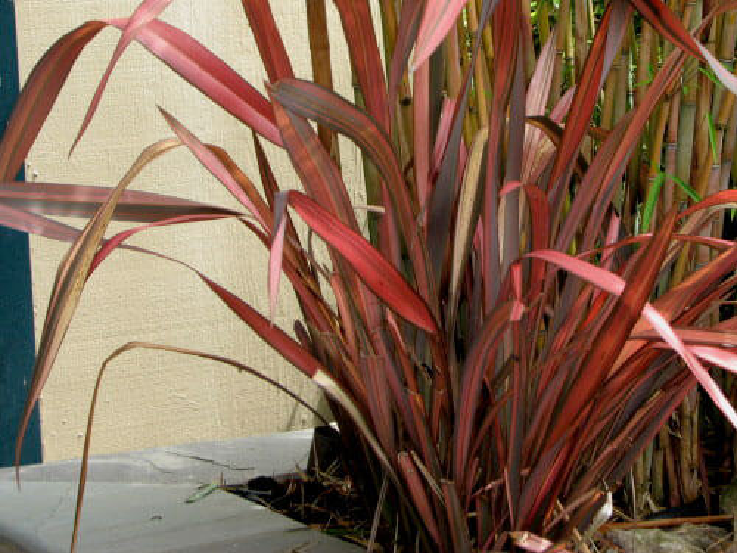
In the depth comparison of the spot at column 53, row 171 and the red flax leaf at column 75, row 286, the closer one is the red flax leaf at column 75, row 286.
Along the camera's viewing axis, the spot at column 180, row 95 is 2.96 metres out.
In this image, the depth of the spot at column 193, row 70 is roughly 1.74 metres.
